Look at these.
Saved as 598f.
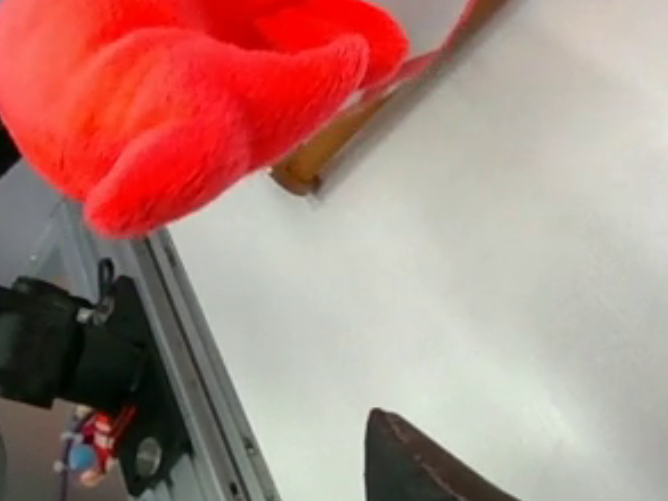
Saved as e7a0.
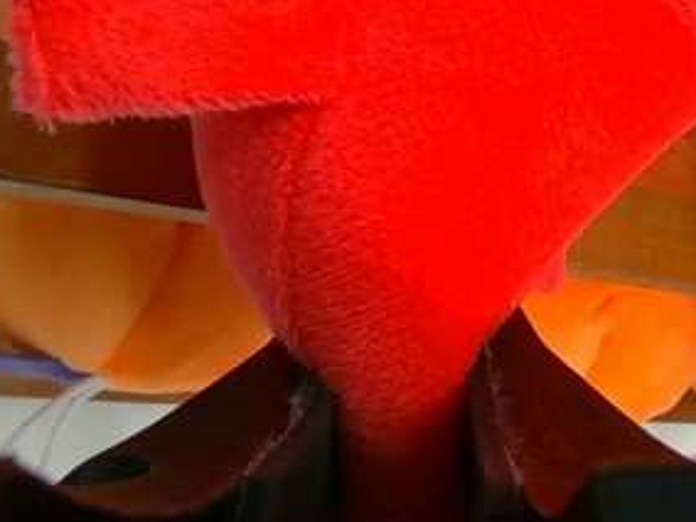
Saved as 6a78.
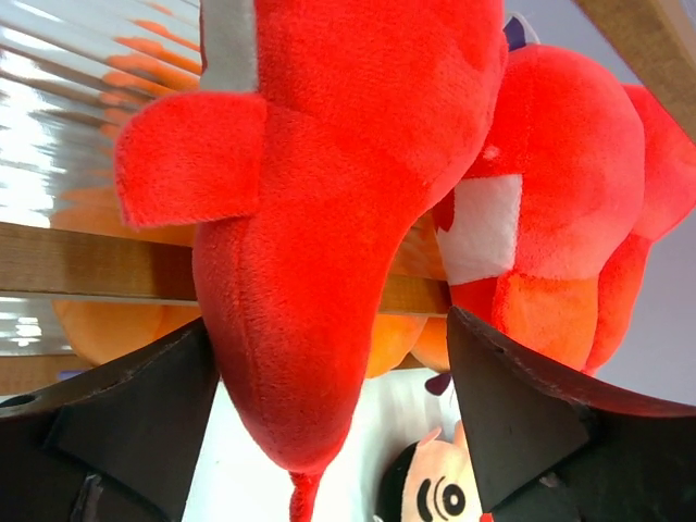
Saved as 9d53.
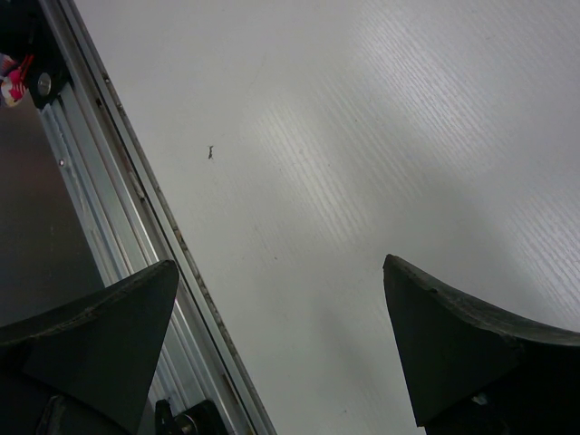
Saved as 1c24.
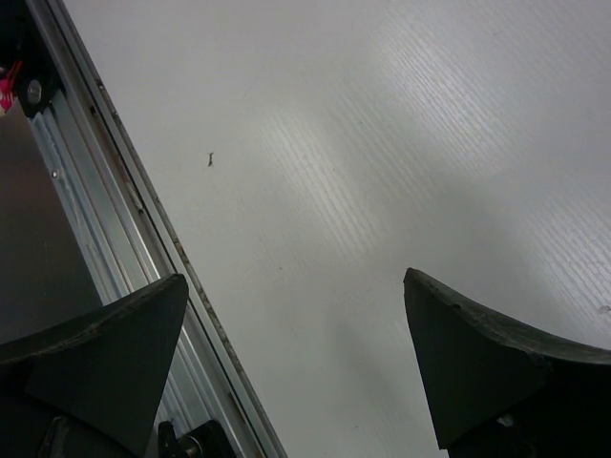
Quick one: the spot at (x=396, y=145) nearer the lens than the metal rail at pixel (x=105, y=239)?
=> yes
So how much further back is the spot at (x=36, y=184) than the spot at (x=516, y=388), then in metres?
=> approximately 0.382m
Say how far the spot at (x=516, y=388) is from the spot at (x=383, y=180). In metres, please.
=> approximately 0.193m
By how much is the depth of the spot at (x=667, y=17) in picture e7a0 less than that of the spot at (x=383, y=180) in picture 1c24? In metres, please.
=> 0.148m
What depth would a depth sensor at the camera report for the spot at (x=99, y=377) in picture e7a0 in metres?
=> approximately 0.221m
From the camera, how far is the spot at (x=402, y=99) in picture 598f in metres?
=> approximately 0.581m
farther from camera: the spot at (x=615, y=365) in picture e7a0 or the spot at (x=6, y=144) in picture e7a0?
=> the spot at (x=615, y=365) in picture e7a0
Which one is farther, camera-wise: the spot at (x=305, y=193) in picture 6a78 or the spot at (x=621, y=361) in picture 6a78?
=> the spot at (x=621, y=361) in picture 6a78
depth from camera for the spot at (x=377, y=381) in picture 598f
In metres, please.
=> approximately 0.517m
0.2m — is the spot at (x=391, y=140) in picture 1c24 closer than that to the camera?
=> no
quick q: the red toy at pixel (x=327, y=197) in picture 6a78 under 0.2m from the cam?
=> yes
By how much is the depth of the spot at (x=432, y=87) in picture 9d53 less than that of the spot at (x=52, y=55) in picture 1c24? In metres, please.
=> 0.190m
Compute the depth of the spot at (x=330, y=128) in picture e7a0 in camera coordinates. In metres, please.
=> approximately 0.102m
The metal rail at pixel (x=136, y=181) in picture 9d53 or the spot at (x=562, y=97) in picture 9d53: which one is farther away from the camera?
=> the metal rail at pixel (x=136, y=181) in picture 9d53
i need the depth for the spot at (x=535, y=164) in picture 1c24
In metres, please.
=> approximately 0.211m
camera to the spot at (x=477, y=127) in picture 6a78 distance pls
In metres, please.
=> approximately 0.137m
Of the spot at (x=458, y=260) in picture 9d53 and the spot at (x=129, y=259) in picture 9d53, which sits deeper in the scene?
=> the spot at (x=129, y=259) in picture 9d53
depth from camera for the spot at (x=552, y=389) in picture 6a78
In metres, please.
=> approximately 0.077m
